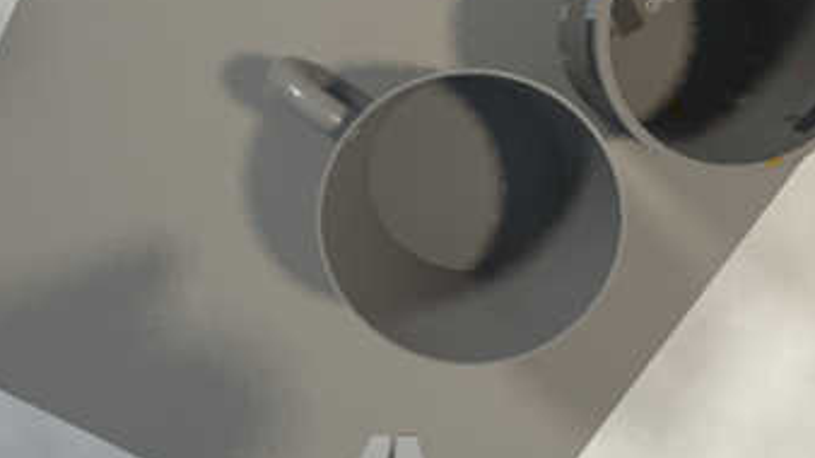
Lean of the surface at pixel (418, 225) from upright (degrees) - 90 degrees
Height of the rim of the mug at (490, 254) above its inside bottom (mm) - 66 mm
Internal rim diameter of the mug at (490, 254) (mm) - 82 mm
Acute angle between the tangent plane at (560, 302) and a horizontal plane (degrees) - 86 degrees
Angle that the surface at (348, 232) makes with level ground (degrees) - 86 degrees
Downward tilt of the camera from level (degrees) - 73 degrees
